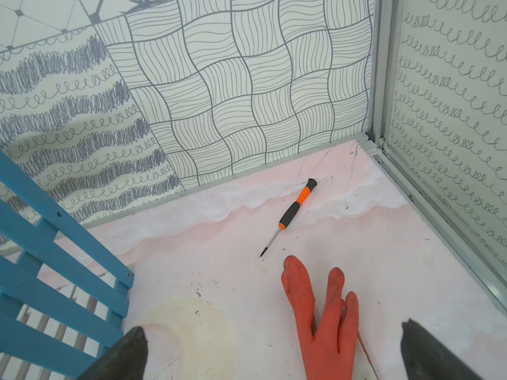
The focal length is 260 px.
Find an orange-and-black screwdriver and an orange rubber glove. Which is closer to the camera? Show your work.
Orange-and-black screwdriver: pixel (311, 184), depth ~ 41.3 cm
Orange rubber glove: pixel (327, 347), depth ~ 24.2 cm
Comparison: 24.2 < 41.3
Answer: orange rubber glove
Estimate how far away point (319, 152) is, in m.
0.483
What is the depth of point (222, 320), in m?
0.309
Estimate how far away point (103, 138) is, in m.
0.413
